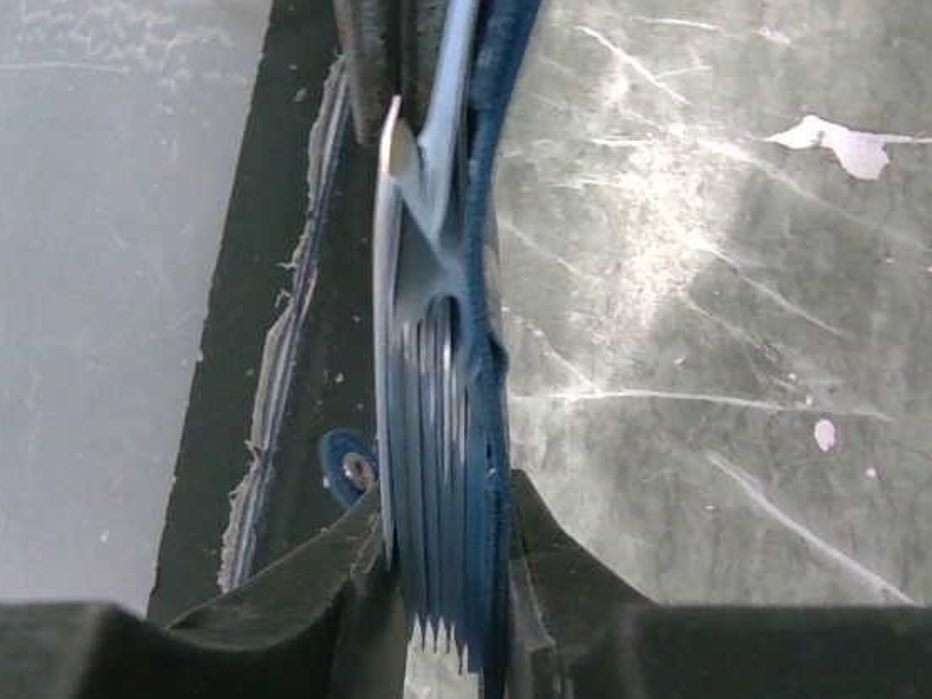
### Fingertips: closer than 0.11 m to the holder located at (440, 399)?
yes

